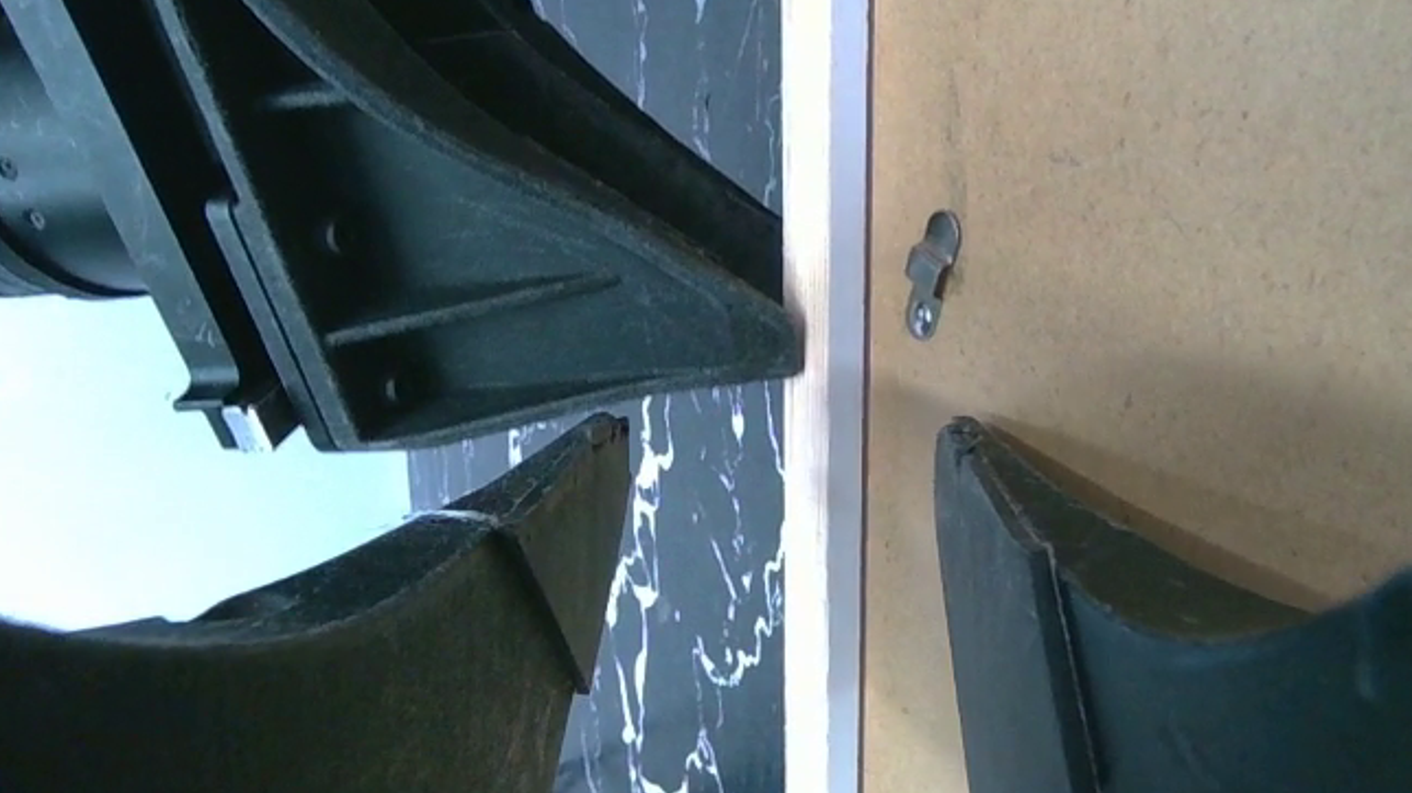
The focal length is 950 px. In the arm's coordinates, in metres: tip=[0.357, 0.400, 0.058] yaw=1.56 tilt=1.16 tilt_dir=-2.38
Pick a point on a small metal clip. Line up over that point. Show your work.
Small metal clip: at (935, 253)
Going straight down, the gripper lands at: (912, 411)
Offset right in the picture ≈ 0.007 m
Offset up in the picture ≈ 0.027 m
Picture right, in the arm's axes = (cos(yaw), sin(yaw)) = (cos(1.56), sin(1.56)) = (0.011, 1.000)
Picture up, in the arm's axes = (-sin(yaw), cos(yaw)) = (-1.000, 0.011)
Move = offset right × picture right + offset up × picture up = 0.007 × (0.011, 1.000) + 0.027 × (-1.000, 0.011) = (-0.027, 0.007) m
New position = tip + move = (0.357, 0.400) + (-0.027, 0.007) = (0.330, 0.407) m
Distance to move = √((-0.027)² + 0.007²) = 0.028 m
Lined up to begin with (within 0.02 m)? 0.028 ≥ 0.02, so no
